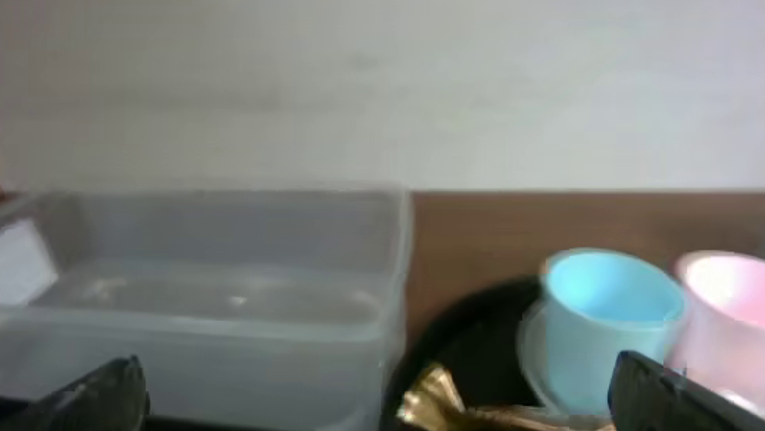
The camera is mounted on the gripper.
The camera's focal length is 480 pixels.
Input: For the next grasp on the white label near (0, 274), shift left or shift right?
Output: left
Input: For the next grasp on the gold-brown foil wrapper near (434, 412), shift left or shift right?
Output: right
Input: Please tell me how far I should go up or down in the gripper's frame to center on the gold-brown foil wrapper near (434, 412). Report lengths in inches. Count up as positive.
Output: -6.7
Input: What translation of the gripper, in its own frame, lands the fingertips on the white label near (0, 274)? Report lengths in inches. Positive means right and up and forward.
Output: -11.8, -5.4, 9.4
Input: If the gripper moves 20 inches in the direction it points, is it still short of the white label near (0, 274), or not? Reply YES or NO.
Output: NO.
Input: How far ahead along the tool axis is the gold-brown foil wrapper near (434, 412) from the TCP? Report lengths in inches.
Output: 5.5
